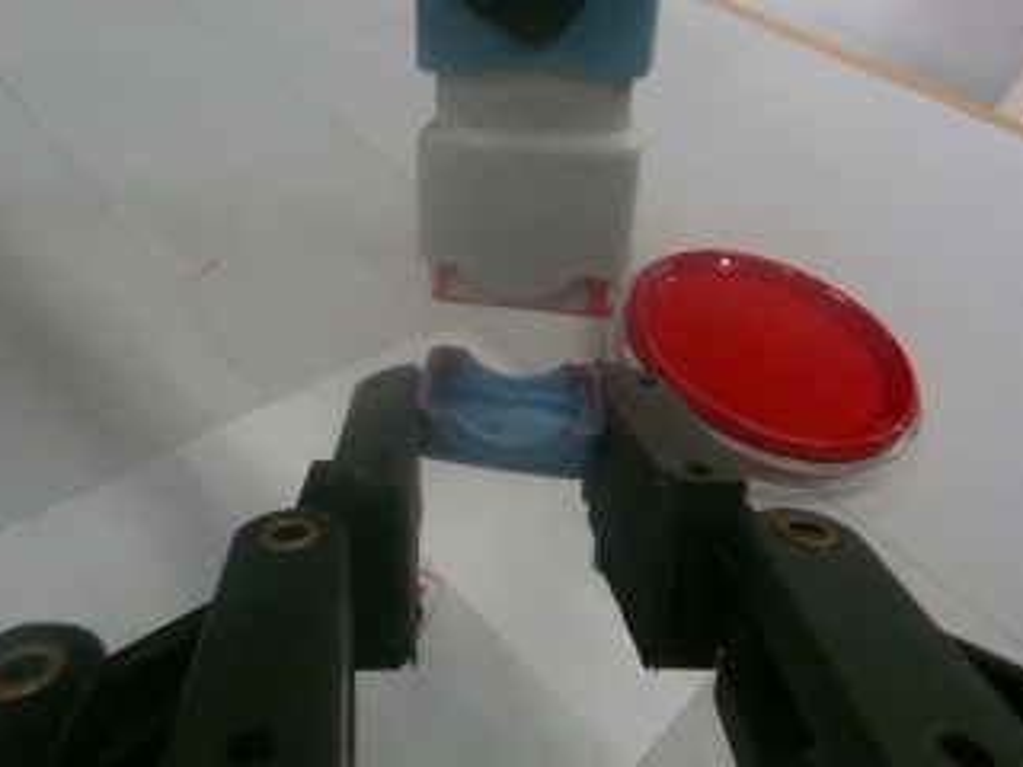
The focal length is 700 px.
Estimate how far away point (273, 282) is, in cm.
19.1
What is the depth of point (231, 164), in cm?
22.9
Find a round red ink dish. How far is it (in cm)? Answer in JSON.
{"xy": [781, 359], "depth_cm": 17.8}
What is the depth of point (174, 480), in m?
0.144
